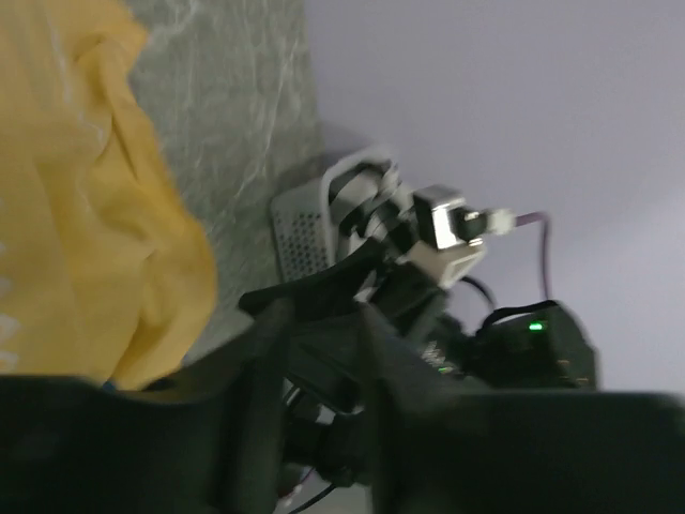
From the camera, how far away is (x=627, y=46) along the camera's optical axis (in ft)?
1.77

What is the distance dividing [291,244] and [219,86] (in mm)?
211

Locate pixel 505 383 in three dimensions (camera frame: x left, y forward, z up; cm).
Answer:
(-11.6, 29.5, -8.8)

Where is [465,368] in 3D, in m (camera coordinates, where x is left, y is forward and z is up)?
(-0.096, 0.322, -0.084)

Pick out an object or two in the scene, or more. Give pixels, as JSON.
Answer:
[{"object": "yellow pillowcase", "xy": [75, 214]}]

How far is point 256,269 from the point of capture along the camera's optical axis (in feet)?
1.87

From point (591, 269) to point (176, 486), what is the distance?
2.361ft

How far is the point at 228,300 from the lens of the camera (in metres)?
0.52

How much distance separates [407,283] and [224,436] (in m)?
0.23

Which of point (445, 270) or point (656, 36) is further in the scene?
point (656, 36)

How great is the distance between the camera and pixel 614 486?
1.15 inches

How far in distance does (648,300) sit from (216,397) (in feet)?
2.45

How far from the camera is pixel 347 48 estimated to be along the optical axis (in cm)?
67.2

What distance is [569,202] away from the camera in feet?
2.05

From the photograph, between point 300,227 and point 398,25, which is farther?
point 398,25

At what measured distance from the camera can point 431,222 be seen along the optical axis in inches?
11.84

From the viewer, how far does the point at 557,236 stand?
2.125ft

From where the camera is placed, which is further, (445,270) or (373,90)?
(373,90)
